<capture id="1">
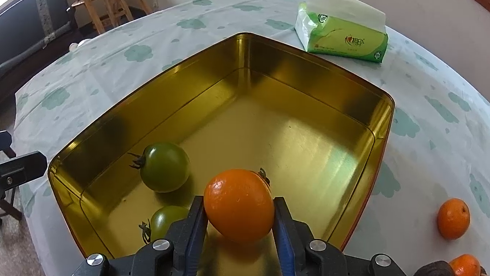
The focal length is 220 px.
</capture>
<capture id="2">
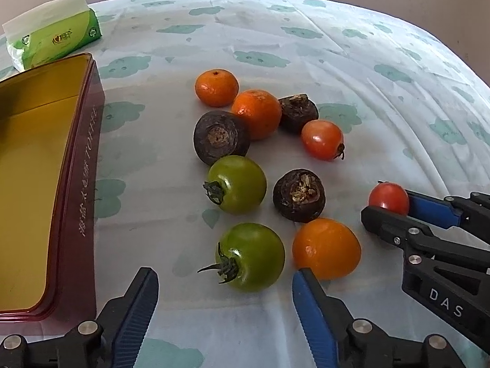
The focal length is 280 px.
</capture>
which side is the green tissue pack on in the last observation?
left
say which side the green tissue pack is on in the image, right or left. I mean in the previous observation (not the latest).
right
